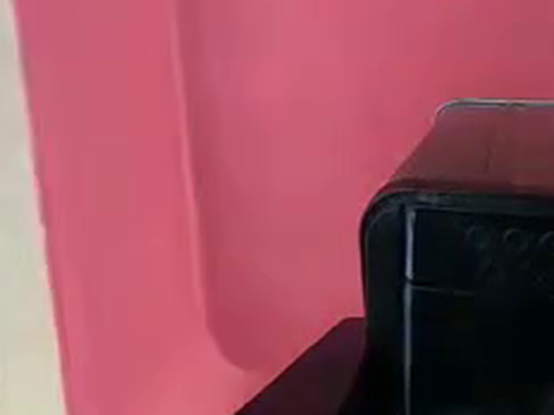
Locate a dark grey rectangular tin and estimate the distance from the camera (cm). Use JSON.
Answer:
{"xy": [497, 366], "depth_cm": 8.0}

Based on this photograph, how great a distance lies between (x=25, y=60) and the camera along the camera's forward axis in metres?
0.21

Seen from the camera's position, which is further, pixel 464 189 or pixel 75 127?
pixel 75 127

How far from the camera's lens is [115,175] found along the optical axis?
214 mm

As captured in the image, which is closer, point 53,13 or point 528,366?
point 528,366

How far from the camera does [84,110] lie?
213 mm

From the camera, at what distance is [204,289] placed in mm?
212

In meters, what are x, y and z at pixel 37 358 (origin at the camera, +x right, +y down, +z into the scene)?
(-0.066, 0.043, 0.228)

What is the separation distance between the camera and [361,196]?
0.20 m

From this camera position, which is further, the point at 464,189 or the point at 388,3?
the point at 388,3

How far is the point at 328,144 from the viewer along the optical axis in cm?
20.2

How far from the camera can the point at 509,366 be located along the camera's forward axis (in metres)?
0.08

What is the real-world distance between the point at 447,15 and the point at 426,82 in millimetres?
17

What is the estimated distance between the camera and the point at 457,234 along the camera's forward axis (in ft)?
0.26

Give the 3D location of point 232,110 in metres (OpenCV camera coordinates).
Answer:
(-0.010, -0.025, 0.205)

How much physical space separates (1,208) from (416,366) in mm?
166

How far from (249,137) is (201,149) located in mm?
13

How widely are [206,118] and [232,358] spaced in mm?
65
